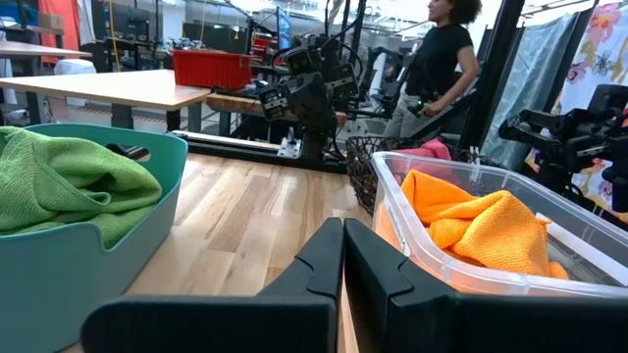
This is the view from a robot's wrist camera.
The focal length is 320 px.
farther from camera (point 460,148 vs point 328,273): point 460,148
farther from camera (point 589,77 vs point 40,263): point 589,77
farther from camera (point 319,263 vs point 487,143): point 487,143
point 478,87 observed depth: 696 mm
3D dist point 589,77 to point 487,143: 1226 mm
measured distance point 319,263 to point 328,273: 5 mm
Distance (point 460,148, point 478,87): 139 mm
